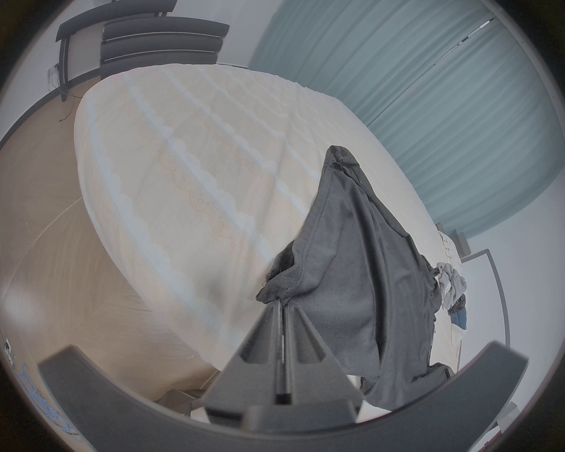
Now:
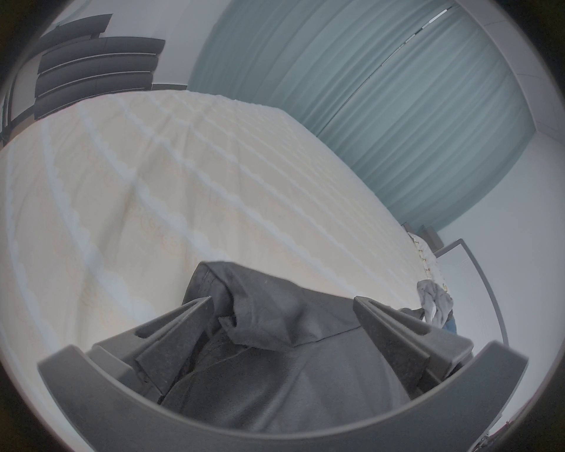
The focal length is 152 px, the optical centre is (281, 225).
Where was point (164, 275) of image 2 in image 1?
[312, 157]
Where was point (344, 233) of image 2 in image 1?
[384, 189]
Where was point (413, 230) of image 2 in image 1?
[444, 231]
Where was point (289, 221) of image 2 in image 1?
hidden
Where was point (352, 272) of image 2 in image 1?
[388, 208]
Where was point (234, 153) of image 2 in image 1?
[323, 124]
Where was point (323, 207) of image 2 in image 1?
[372, 169]
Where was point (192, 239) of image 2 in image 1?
[319, 151]
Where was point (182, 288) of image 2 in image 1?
[319, 164]
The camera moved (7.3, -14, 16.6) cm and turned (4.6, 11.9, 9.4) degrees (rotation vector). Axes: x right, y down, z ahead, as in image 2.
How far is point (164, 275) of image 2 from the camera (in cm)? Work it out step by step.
Match in image 1: (312, 157)
Lens distortion: too large to triangulate
Estimated depth ≈ 9.7 cm
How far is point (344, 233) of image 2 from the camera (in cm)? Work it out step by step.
Match in image 1: (384, 189)
Lens distortion: too large to triangulate
Estimated depth ≈ 31.9 cm
